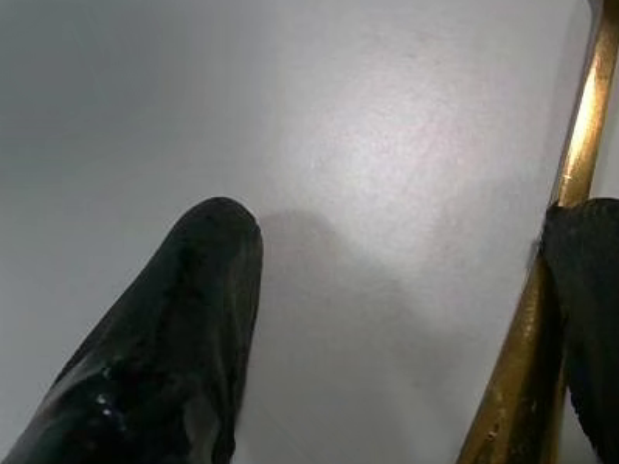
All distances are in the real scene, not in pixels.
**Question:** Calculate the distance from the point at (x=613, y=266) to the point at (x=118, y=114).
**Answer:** 3 inches or so.

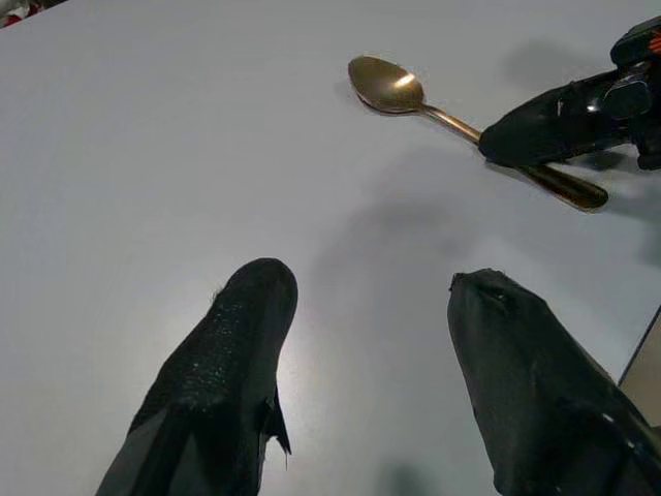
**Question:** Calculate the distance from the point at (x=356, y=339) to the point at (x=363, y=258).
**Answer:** 2 inches or so.

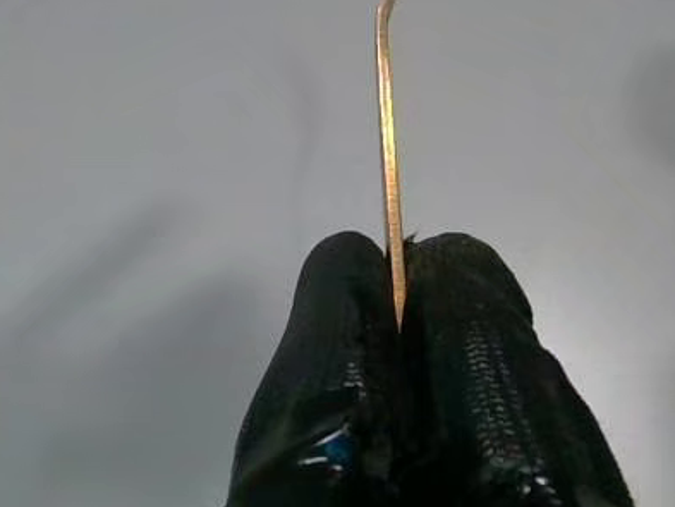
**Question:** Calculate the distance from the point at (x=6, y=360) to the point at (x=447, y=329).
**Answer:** 7 inches or so.

